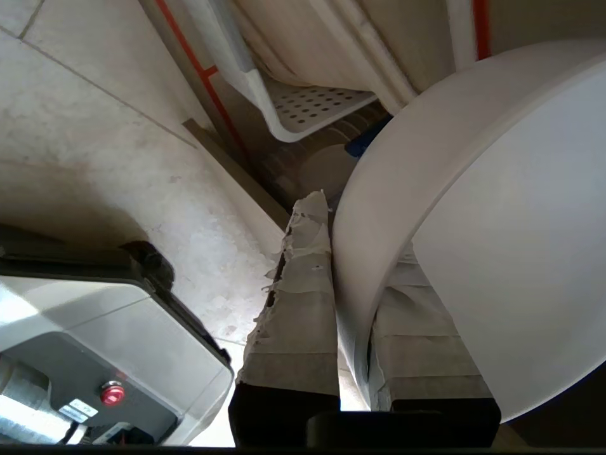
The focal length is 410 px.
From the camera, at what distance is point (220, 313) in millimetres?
865

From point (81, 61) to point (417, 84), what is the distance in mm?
461

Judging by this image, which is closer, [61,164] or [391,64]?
[391,64]

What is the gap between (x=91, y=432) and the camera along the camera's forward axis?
1.839 feet

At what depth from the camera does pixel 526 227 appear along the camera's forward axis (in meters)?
0.138

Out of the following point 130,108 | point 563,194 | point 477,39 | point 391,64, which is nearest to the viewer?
point 563,194

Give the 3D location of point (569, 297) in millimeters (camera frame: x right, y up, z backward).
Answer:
(92, -24, -140)

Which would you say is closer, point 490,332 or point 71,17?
point 490,332

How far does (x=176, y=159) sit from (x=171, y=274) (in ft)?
0.609

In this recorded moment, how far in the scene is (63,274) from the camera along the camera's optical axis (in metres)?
0.425

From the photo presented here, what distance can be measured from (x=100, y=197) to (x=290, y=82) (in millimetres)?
351

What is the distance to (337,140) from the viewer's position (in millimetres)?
549

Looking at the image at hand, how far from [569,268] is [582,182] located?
31 mm

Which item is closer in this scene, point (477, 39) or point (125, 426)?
point (477, 39)

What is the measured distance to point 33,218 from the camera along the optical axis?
0.602 m

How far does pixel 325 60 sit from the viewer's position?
0.364m

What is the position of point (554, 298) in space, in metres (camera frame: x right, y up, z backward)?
(0.087, -0.025, -0.142)

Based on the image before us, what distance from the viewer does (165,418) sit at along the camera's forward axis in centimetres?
57.4

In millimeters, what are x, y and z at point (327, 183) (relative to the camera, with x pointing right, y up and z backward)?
(30, 55, -530)

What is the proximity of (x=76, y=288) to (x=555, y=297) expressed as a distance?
434 millimetres

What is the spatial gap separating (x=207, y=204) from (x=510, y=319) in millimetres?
646

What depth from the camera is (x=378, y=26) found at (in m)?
0.283

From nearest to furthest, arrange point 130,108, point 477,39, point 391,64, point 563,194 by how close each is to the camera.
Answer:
point 563,194 → point 477,39 → point 391,64 → point 130,108
